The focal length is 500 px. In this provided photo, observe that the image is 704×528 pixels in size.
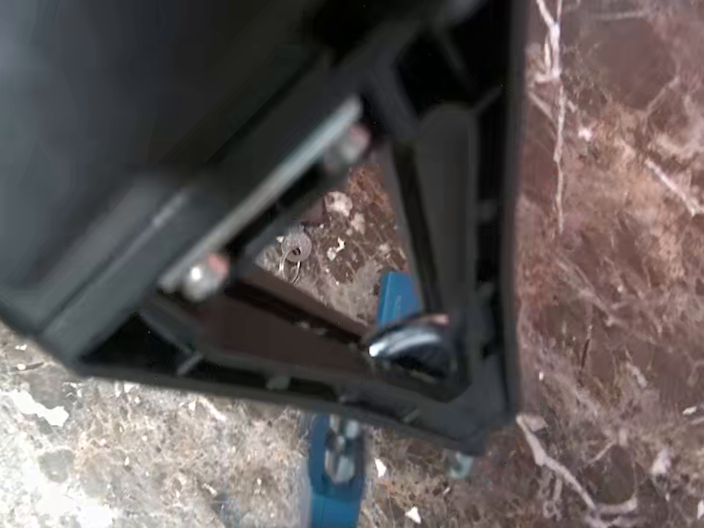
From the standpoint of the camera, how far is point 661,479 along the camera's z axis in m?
0.317

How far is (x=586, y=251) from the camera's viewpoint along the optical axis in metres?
0.335

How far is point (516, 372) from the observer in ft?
0.308

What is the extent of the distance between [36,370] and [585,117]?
0.354 metres

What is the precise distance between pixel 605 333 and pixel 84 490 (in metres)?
0.301

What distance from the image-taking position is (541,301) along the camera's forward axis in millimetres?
320

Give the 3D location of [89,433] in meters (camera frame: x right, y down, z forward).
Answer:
(-0.135, 0.082, 0.232)

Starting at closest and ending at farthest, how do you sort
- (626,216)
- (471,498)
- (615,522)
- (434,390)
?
(434,390) → (471,498) → (615,522) → (626,216)

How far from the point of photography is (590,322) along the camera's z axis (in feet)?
1.069

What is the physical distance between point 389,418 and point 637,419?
284mm

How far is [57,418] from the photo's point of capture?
229mm

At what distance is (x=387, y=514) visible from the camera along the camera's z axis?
0.881 ft

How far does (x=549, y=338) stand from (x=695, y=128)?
0.166 metres

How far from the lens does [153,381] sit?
61 mm

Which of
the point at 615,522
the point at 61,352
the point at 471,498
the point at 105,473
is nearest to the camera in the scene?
the point at 61,352

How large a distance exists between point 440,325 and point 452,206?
0.025 meters

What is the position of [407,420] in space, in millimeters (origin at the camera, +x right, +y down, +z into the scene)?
(9, 26, 91)

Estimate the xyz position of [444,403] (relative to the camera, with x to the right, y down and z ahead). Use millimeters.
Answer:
(15, 23, 92)

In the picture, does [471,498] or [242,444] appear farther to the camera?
[471,498]

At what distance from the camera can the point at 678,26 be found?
389 mm

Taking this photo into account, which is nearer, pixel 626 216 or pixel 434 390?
pixel 434 390

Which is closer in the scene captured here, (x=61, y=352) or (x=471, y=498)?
(x=61, y=352)
